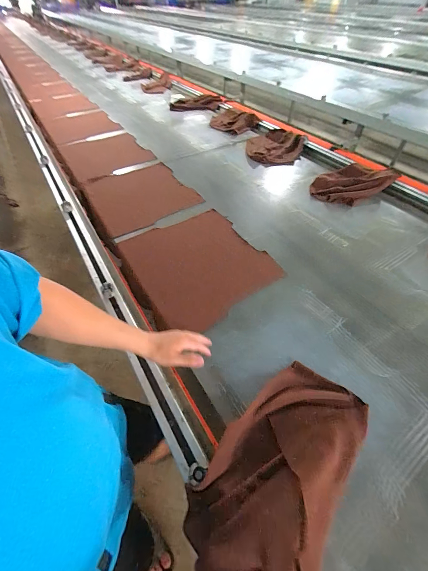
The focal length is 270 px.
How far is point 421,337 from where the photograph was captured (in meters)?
0.734

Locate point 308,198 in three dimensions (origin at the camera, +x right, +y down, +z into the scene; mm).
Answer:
(414, -384, 1164)

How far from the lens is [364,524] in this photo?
506mm

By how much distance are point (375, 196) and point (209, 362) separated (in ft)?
3.387

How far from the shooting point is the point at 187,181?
1.366 meters

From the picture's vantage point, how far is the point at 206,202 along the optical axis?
3.830 feet

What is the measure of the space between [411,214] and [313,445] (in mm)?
997

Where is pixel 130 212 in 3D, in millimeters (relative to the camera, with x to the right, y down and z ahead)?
(-406, -354, 1245)

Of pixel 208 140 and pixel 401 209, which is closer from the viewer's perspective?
pixel 401 209

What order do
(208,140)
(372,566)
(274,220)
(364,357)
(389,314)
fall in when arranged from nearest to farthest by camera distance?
(372,566) → (364,357) → (389,314) → (274,220) → (208,140)

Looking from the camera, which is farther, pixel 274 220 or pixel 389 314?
pixel 274 220

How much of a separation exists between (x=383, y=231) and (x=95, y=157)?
151.6 cm

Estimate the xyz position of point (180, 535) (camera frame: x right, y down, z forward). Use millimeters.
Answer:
(-134, 969, 1085)

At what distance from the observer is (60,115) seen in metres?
2.118

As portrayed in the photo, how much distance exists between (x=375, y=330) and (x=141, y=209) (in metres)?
1.062

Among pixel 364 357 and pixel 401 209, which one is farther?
pixel 401 209

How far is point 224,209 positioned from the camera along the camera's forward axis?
1.124 meters

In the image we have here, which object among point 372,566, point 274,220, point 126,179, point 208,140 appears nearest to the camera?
point 372,566

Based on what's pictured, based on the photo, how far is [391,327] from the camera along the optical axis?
744 mm

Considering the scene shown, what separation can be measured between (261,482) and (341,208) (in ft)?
3.293

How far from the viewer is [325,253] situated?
0.938 meters

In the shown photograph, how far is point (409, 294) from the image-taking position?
0.821 meters

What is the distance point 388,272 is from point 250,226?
49.3cm
